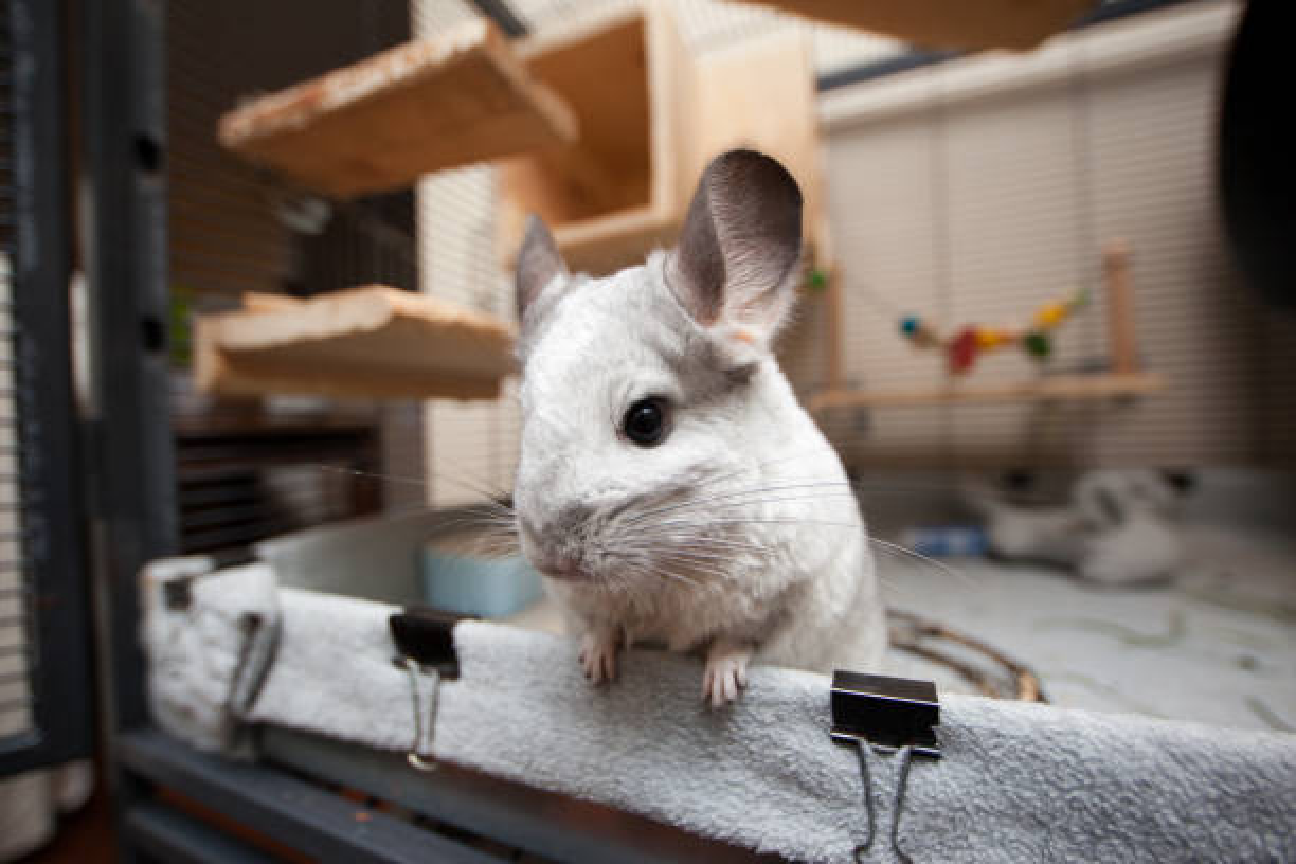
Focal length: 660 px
I want to know how far the plush toy at 1098,528 is from the camera. [cm] Roughly is fine.
=> Approx. 58 centimetres
What depth would a depth sensor at the camera report for the colorful hanging toy at 996,337 (cm)? Roughly is fine.
=> Approx. 57 centimetres
Find which of the white chinchilla at 689,452 and the black binder clip at 424,670 lies farther from the camera.
=> The black binder clip
Checking: how far is point 750,742 from my camera right now (cm)? Roughly is fine.
=> Approx. 22 centimetres
